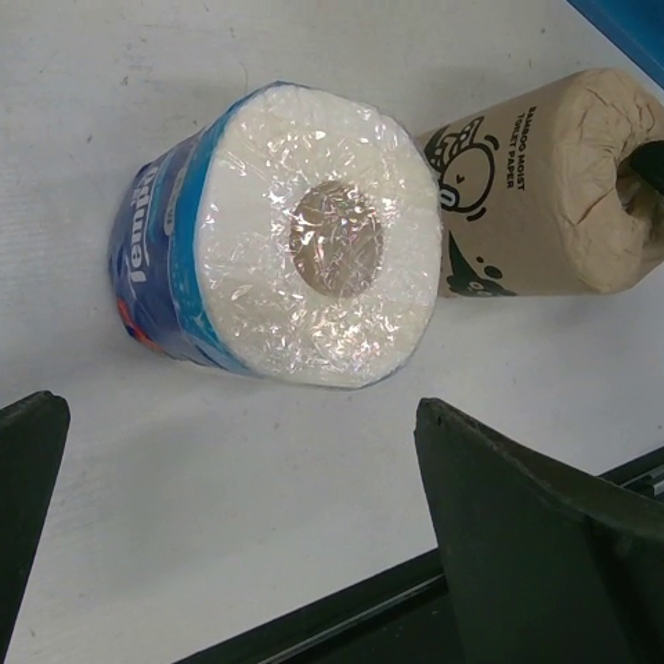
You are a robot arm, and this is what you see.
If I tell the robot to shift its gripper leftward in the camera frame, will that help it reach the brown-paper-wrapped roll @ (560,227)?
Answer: No
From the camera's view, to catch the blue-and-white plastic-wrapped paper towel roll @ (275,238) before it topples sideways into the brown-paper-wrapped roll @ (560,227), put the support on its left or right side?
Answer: Right
